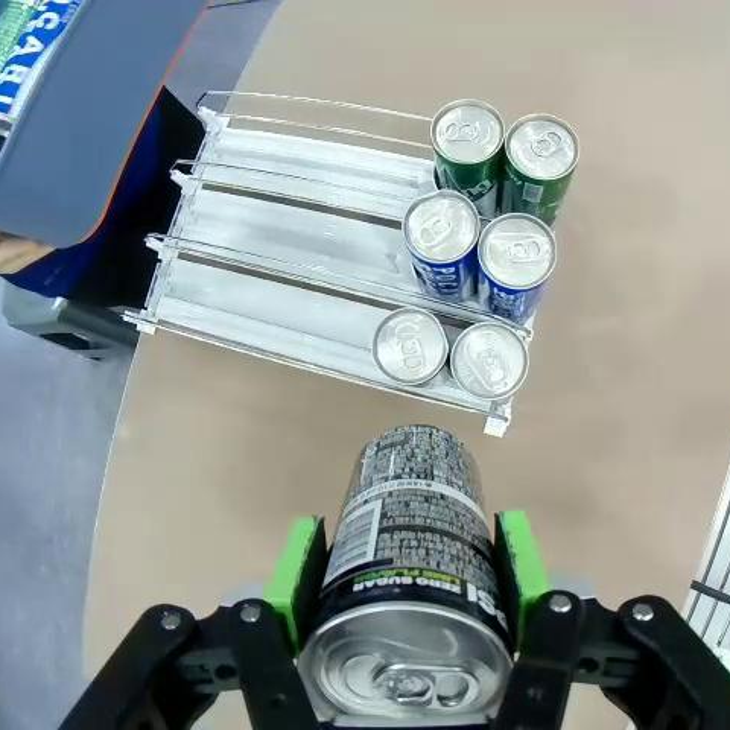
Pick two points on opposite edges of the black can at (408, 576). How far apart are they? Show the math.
True span ≈ 4.0 cm
Edge pixels: (324, 576), (496, 576)
Apparent span = 496 - 324 = 172 px
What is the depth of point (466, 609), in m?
0.103
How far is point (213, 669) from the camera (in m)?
0.097
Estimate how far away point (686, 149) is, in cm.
47.4
